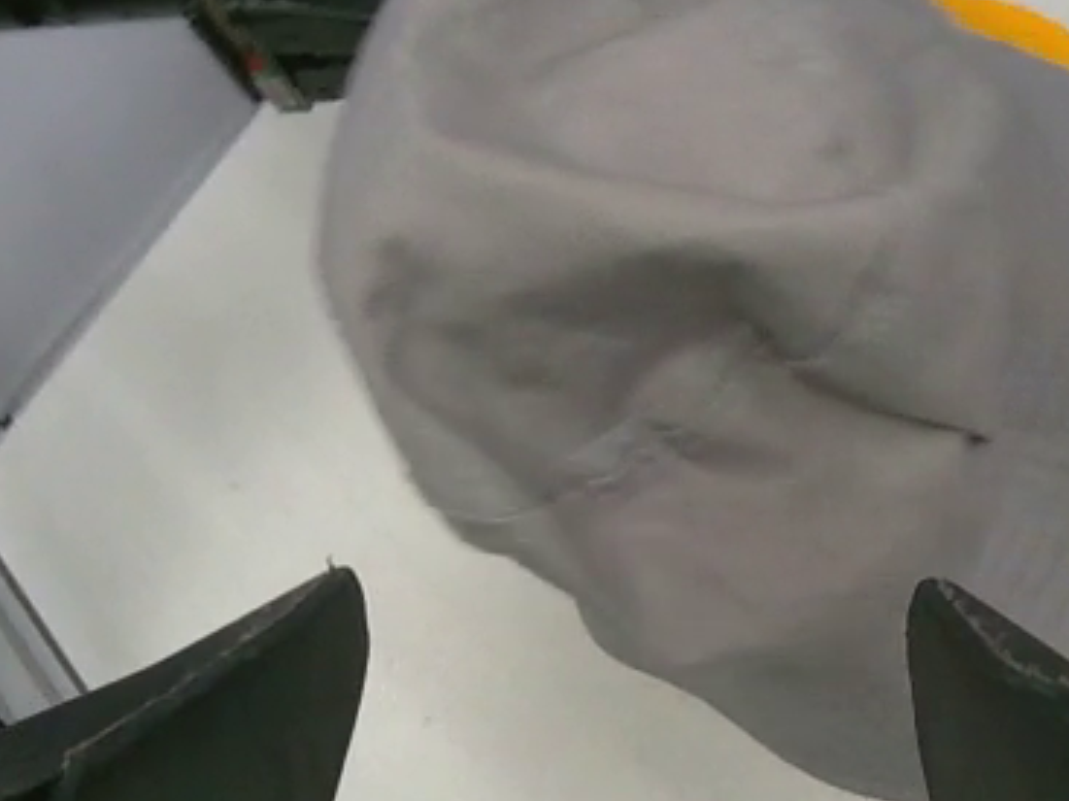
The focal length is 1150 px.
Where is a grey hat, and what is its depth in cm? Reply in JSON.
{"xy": [770, 301], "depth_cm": 20.7}
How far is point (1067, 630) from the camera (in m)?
0.269
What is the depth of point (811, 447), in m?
0.242
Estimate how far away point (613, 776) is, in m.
0.487
